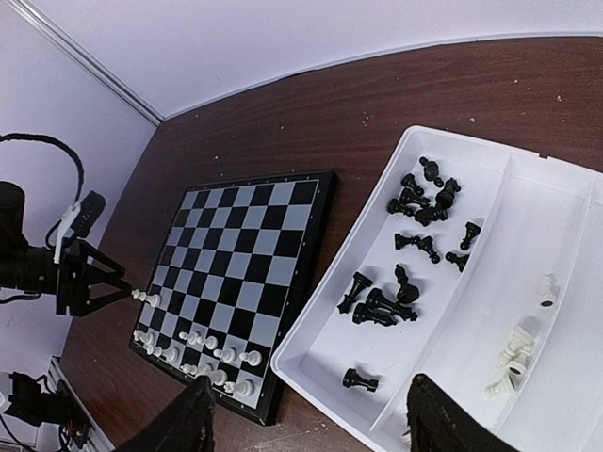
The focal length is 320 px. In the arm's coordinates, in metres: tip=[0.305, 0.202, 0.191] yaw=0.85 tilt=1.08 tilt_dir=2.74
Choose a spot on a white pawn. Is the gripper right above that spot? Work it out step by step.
White pawn: pixel (505, 386)
Going straight down, the gripper lands at: (422, 394)
Offset right in the image ≈ 0.067 m
Offset up in the image ≈ -0.006 m (measured parallel to the ground, though from here the point appears above the landing spot)
Image right, in the arm's axes = (cos(yaw), sin(yaw)) = (cos(0.85), sin(0.85)) = (0.660, 0.751)
Image up, in the arm's axes = (-sin(yaw), cos(yaw)) = (-0.751, 0.660)
Move = offset right × image right + offset up × image up = 0.067 × (0.660, 0.751) + (-0.006) × (-0.751, 0.660) = (0.049, 0.046) m
Target = tip + move = (0.305, 0.202) + (0.049, 0.046) = (0.354, 0.248) m
Distance to move = √(0.049² + 0.046²) = 0.067 m
Lined up (within 0.02 m)? 0.067 ≥ 0.02, so no
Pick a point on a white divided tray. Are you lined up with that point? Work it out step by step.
White divided tray: pixel (537, 207)
Going straight down, the gripper lands at: (422, 394)
Offset right in the image ≈ 0.135 m
Offset up in the image ≈ 0.134 m
Image right, in the arm's axes = (cos(yaw), sin(yaw)) = (cos(0.85), sin(0.85)) = (0.660, 0.751)
Image up, in the arm's axes = (-sin(yaw), cos(yaw)) = (-0.751, 0.660)
Move = offset right × image right + offset up × image up = 0.135 × (0.660, 0.751) + 0.134 × (-0.751, 0.660) = (-0.012, 0.190) m
Target = tip + move = (0.305, 0.202) + (-0.012, 0.190) = (0.293, 0.392) m
Distance to move = √((-0.012)² + 0.190²) = 0.190 m
Lined up (within 0.02 m)? 0.190 ≥ 0.02, so no
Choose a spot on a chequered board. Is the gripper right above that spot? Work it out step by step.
Chequered board: pixel (236, 266)
Going straight down, the gripper lands at: (422, 394)
Offset right in the image ≈ -0.190 m
Offset up in the image ≈ 0.158 m
Image right, in the arm's axes = (cos(yaw), sin(yaw)) = (cos(0.85), sin(0.85)) = (0.660, 0.751)
Image up, in the arm's axes = (-sin(yaw), cos(yaw)) = (-0.751, 0.660)
Move = offset right × image right + offset up × image up = -0.190 × (0.660, 0.751) + 0.158 × (-0.751, 0.660) = (-0.244, -0.038) m
Target = tip + move = (0.305, 0.202) + (-0.244, -0.038) = (0.061, 0.164) m
Distance to move = √((-0.244)² + (-0.038)²) = 0.247 m
Lined up (within 0.02 m)? 0.247 ≥ 0.02, so no
